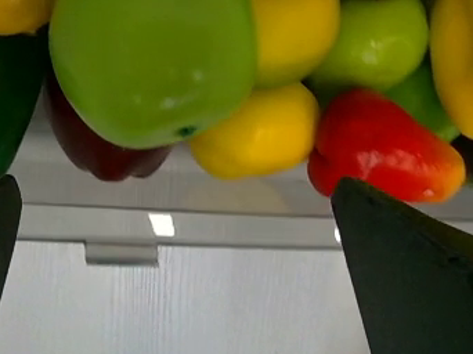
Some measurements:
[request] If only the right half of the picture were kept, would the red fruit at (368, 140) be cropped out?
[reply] No
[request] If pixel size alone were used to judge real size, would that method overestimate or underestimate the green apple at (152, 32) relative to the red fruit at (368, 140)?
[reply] Overestimate
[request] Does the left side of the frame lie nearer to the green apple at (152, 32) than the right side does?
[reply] Yes
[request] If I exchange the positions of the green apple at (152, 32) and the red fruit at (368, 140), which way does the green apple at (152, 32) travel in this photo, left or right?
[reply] Right
